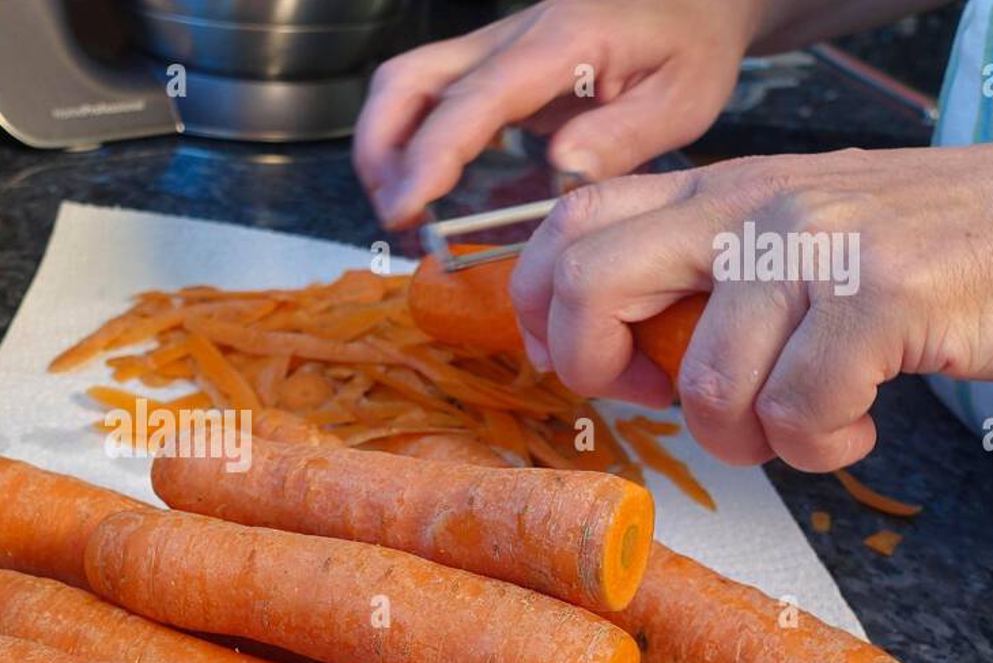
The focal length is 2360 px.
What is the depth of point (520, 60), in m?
0.821
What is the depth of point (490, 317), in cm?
80.5
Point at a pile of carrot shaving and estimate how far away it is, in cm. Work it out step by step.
Pixel: (357, 377)
Endpoints: (82, 339), (708, 494)
Span in the image = √((708 - 82)² + (494 - 339)²) = 645 px
Real span ≈ 22.5 cm
Distance from the camera = focal length · real span / span in the image = 2360 · 22.5 / 645 = 82.3 cm
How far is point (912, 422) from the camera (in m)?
0.838
